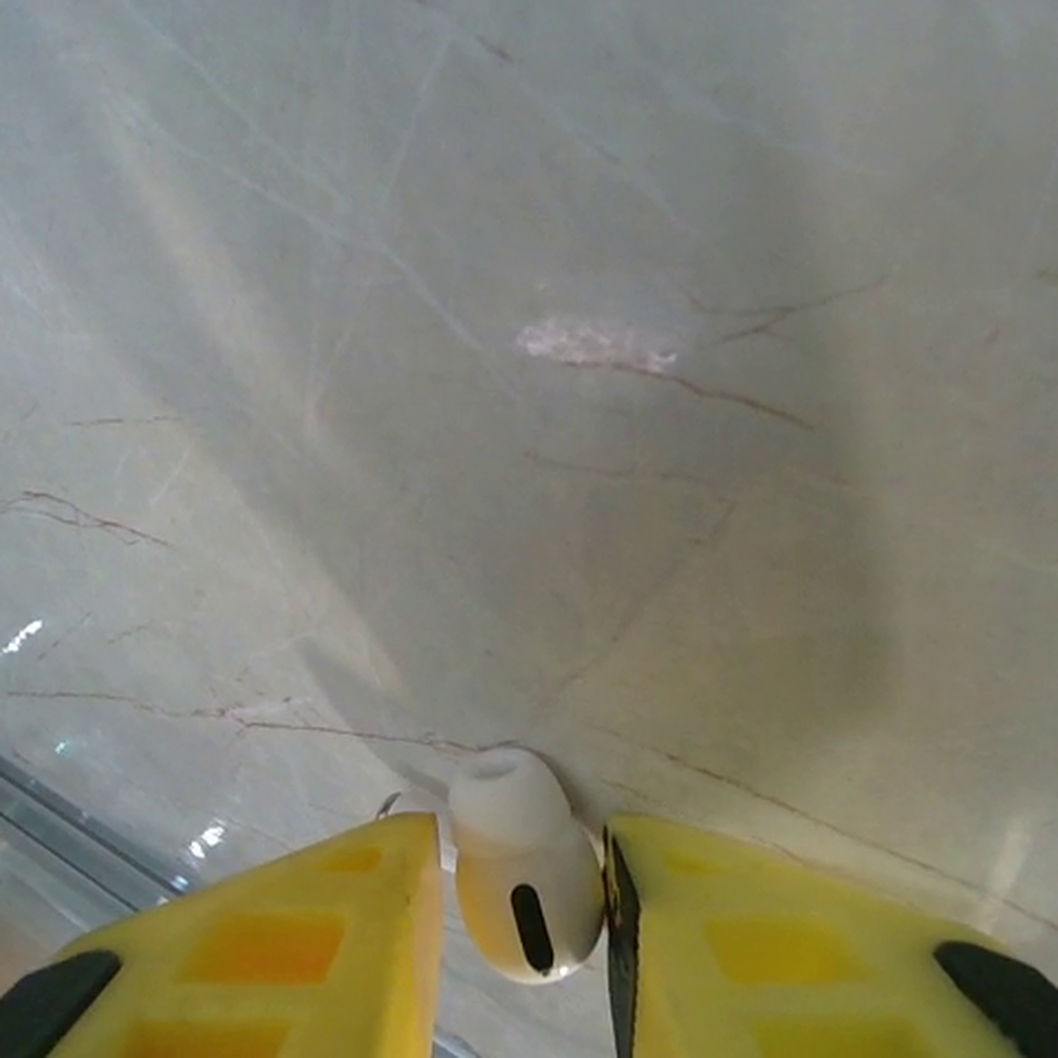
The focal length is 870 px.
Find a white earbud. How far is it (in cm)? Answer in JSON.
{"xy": [530, 871], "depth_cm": 8.8}
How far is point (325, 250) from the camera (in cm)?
7.1
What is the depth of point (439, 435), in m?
0.075
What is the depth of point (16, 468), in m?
0.124
